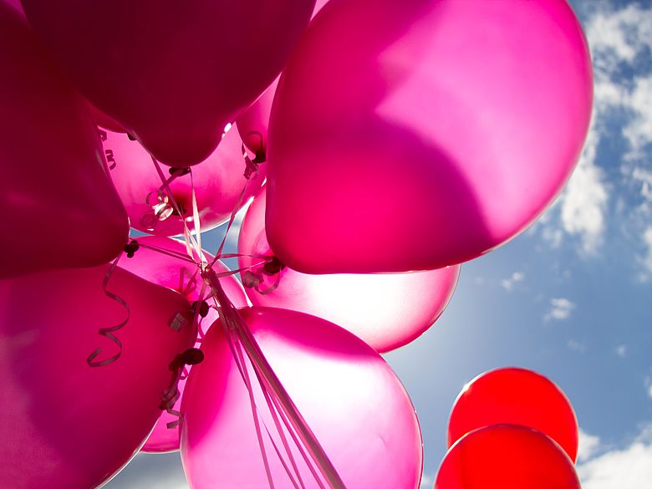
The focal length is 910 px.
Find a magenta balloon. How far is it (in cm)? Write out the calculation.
Location: (320, 397)
Opposite edges: (185, 399), (415, 419)
Apparent size = √((415 - 185)² + (419 - 399)²) = 231 px
Real size ≈ 27.4 cm
Depth = focal length · real size / apparent size = 910 · 27.4 / 231 = 107.9 cm
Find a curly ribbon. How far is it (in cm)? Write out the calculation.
Location: (117, 327)
Opposite edges: (104, 365), (130, 241)
Apparent size = √((130 - 104)² + (365 - 241)²) = 127 px
Real size ≈ 13.9 cm
Depth = focal length · real size / apparent size = 910 · 13.9 / 127 = 99.6 cm
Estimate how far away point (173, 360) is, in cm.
106.8
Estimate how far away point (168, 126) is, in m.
0.975
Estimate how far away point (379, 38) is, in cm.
98.0
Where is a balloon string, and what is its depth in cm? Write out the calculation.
Location: (272, 383)
Opposite edges: (204, 269), (339, 488)
Apparent size = √((339 - 204)² + (488 - 269)²) = 257 px
Real size ≈ 28.4 cm
Depth = focal length · real size / apparent size = 910 · 28.4 / 257 = 100.6 cm
